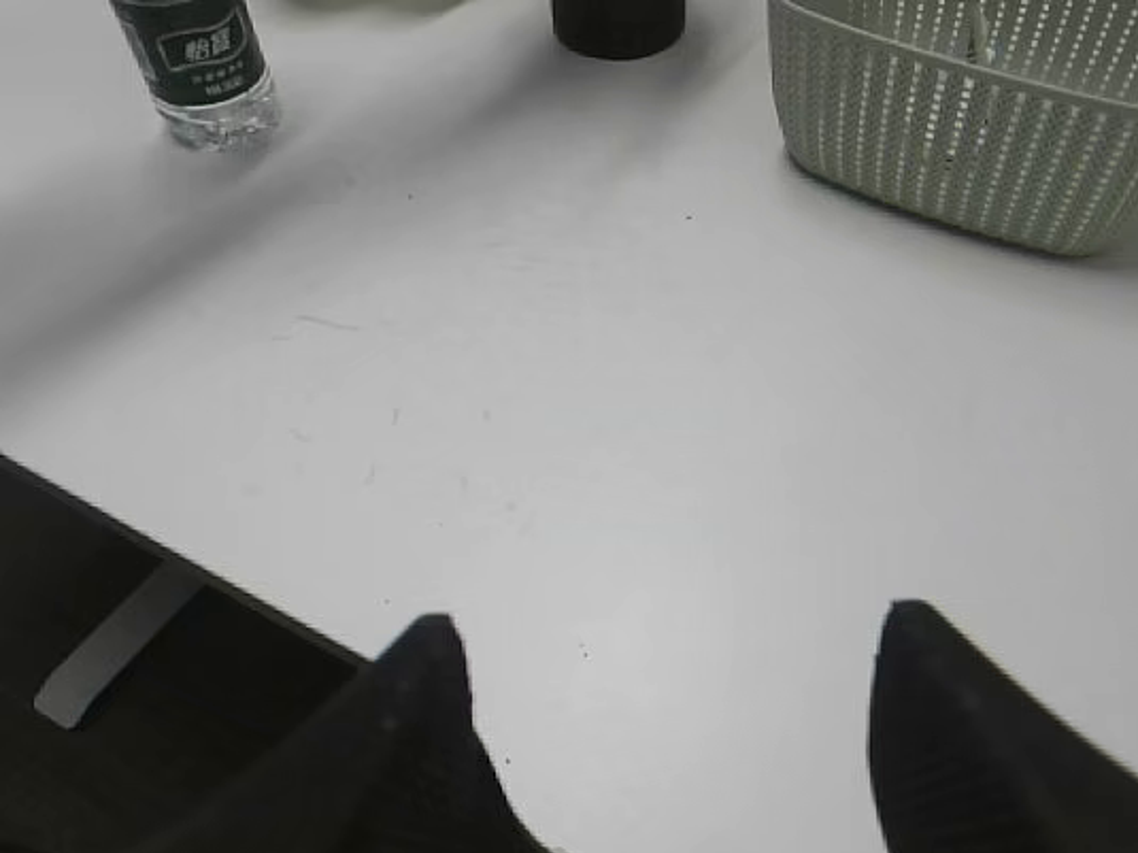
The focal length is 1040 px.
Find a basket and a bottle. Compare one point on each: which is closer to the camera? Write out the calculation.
Basket: pixel (1024, 122), depth ≈ 43.6 cm
Bottle: pixel (196, 47), depth ≈ 49.4 cm
Compare the depths: 43.6 < 49.4
Closer: basket
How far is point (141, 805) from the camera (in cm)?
103.4
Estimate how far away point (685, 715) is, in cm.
35.4
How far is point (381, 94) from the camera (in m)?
0.57
